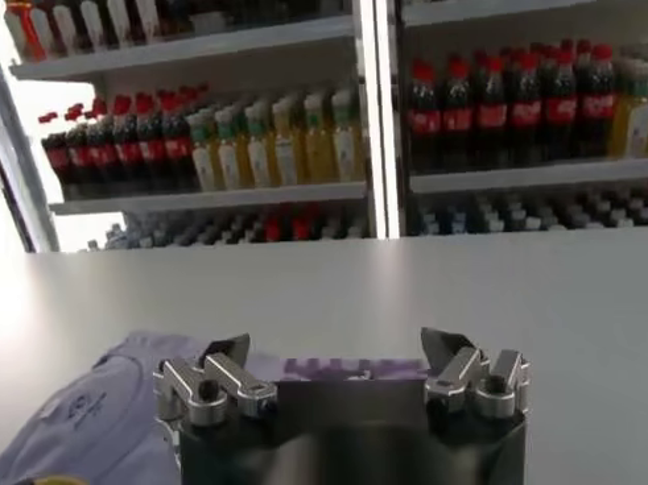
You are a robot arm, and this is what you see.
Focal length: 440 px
The shirt seen at (99, 410) and point (434, 261): how much farther off is the second one? Use millimeters. Roughly is fine. Number only. Answer: 150
Point (213, 316) and point (580, 146): how much farther off is the second one? Use millimeters. Roughly is fine. Number only. Answer: 543
How much distance separates the camera from point (498, 132)? Use millimeters. Roughly is fine. Number only. Answer: 960
I want to know how far point (276, 124) is from the camera. Use millimeters. Roughly is fine. Number only. Answer: 1043
How far does point (412, 178) lie from the point of view of this shot? Use millimeters. Roughly is fine. Number only. Answer: 992
What's the depth of point (434, 140) in this frame? Use millimeters. Roughly is fine. Number only. Answer: 991
